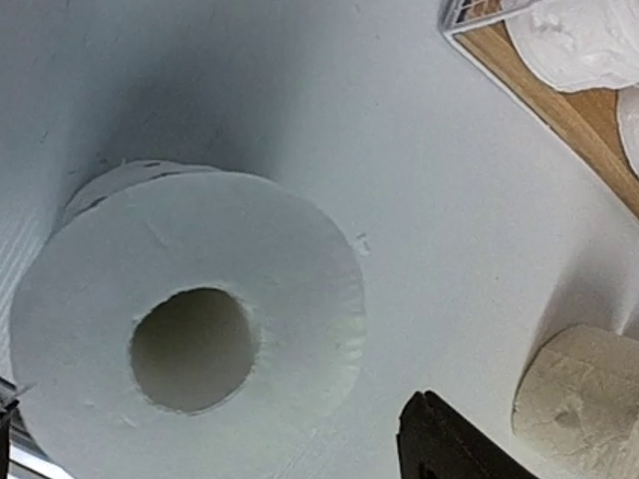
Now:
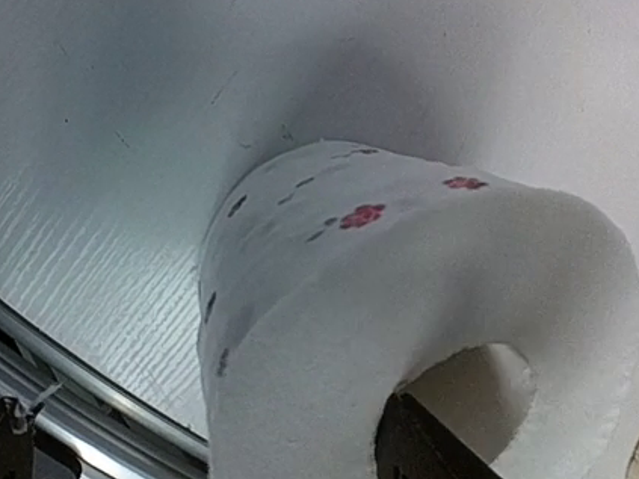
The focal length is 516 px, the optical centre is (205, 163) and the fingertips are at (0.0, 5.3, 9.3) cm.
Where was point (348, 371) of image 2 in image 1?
[94, 309]
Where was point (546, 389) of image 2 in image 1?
[268, 322]
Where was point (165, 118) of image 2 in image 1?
[8, 156]
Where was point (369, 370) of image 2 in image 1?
[109, 307]
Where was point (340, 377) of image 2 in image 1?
[89, 313]
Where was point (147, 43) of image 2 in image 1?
out of view
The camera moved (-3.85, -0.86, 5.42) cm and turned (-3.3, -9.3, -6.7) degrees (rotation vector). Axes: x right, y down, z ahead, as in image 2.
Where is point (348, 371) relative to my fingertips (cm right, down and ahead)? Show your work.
Same point in image 1: (94, 309)
Lens distortion: too large to triangulate
Depth ≈ 8.7 cm
Right of the camera ≈ 2.6 cm
Down from the camera ≈ 3.8 cm
From the fingertips = (right, down, depth) - fingertips = (2.6, 3.8, 8.7) - (0.0, 5.3, 9.3) = (2.6, -1.5, -0.6) cm
Between the fingers? maybe
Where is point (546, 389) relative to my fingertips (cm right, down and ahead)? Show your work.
Same point in image 1: (268, 322)
Lens distortion: too large to triangulate
Depth ≈ 9.2 cm
Right of the camera ≈ 7.7 cm
Down from the camera ≈ 5.1 cm
From the fingertips = (right, down, depth) - fingertips = (7.7, 5.1, 9.2) - (0.0, 5.3, 9.3) = (7.7, -0.2, -0.1) cm
Between the fingers? no
